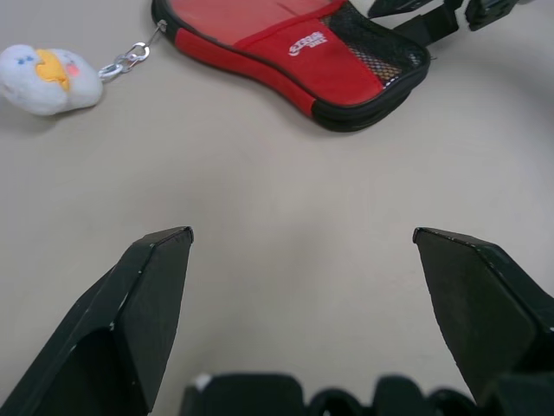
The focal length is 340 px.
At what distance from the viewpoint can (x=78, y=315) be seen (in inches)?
2.37

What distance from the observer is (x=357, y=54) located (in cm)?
26.7

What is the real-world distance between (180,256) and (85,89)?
0.212m

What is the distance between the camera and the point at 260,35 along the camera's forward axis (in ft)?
0.915

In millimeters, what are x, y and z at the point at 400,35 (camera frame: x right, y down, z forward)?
(103, -145, 282)

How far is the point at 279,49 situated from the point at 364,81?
0.073m

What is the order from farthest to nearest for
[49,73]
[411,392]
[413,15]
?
[413,15] > [49,73] > [411,392]

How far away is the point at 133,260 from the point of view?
70 mm

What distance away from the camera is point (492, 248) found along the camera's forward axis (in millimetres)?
74

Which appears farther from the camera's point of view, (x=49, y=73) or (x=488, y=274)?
(x=49, y=73)

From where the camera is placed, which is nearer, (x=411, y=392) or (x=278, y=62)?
(x=411, y=392)

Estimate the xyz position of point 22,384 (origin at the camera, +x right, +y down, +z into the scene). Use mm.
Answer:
(-40, 28, 53)

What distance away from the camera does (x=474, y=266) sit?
7.4 centimetres

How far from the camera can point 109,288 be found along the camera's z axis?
0.064 m

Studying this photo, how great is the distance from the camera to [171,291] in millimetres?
83

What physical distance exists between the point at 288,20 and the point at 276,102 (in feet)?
0.256

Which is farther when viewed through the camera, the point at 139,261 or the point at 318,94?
the point at 318,94

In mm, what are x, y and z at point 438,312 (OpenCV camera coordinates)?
(43, 27, 90)

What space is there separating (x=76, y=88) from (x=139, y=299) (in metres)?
0.230

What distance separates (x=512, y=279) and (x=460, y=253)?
14mm

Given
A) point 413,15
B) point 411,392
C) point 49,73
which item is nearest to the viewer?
point 411,392

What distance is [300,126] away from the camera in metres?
0.267
